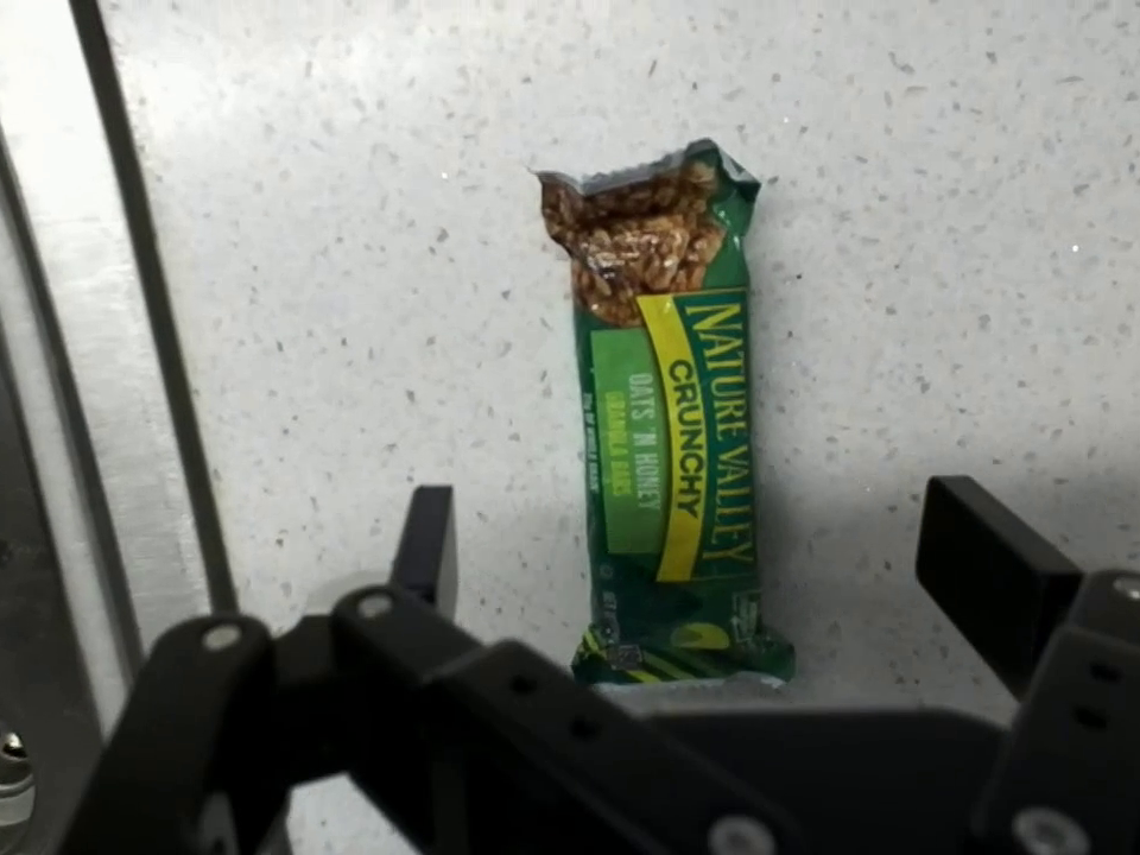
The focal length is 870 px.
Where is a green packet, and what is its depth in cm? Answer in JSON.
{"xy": [646, 223], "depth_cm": 19.4}
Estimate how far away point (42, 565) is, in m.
0.380
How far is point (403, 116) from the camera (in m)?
0.217
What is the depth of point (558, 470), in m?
0.228
